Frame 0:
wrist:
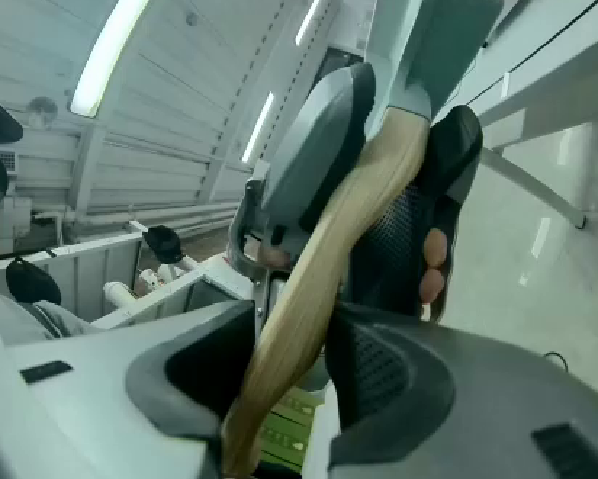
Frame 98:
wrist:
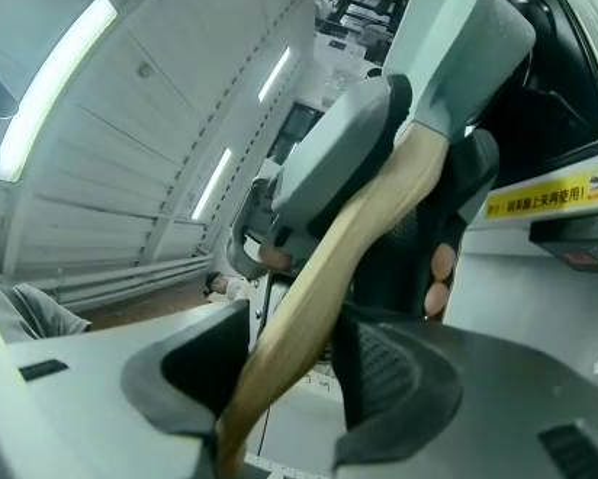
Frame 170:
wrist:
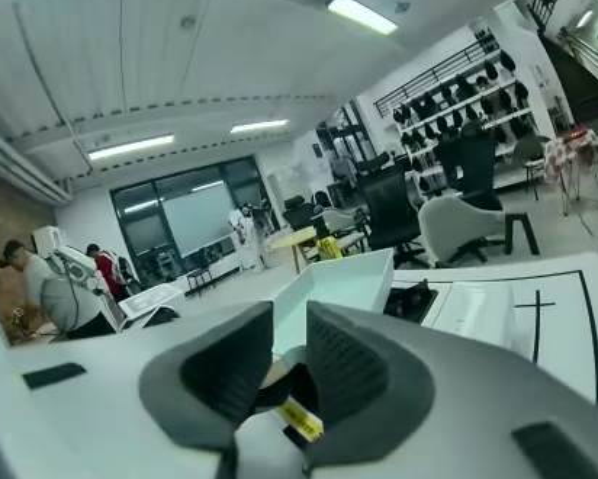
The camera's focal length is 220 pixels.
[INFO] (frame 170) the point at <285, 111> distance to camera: 347.4 cm.
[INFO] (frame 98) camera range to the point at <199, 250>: 406.6 cm.
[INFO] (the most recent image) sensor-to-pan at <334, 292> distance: 36.2 cm.
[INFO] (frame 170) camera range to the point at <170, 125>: 258.9 cm.
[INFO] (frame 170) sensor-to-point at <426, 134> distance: 263.9 cm.
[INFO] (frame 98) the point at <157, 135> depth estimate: 192.7 cm.
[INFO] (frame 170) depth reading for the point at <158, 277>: 371.4 cm.
